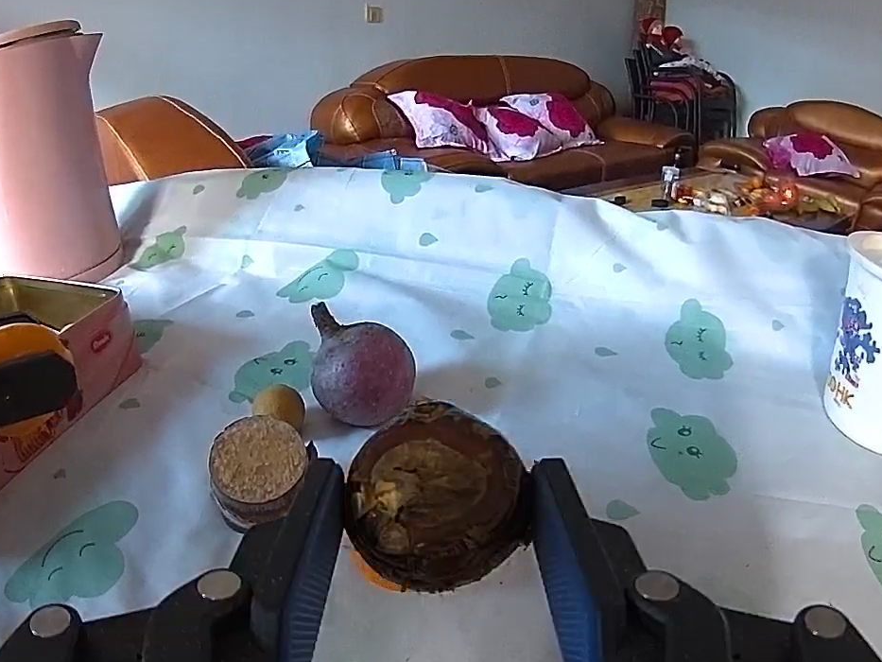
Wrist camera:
Prompt: Copying the photo's arrangement of the purple fruit near (365, 366) and the pink kettle onto a shelf, which side would the pink kettle occupy, right or left?
Response: left

Prompt: If you widened the canvas to add room next to the dark brown fruit near (438, 502) on the side away from the pink kettle, which edge would you extend, right or left?
Response: right

Prompt: Assuming identical actual sizes, which would cover more pixels: the purple fruit near (365, 366) or the pink kettle?
Response: the purple fruit

Prompt: To stretch a string straight from the camera to one object, which needs the longer string, the pink kettle or the dark brown fruit near (438, 502)?
Response: the pink kettle

Prompt: Using the usual image convention with the origin at the top-left corner, which has a smaller row index: the pink kettle or the dark brown fruit near (438, 502)?
Response: the pink kettle

Prompt: If you scatter-plot the objects' pixel coordinates on matplotlib's default y-up axes without inverting them, which of the pink kettle or the dark brown fruit near (438, 502) is plotted lower?
Response: the pink kettle

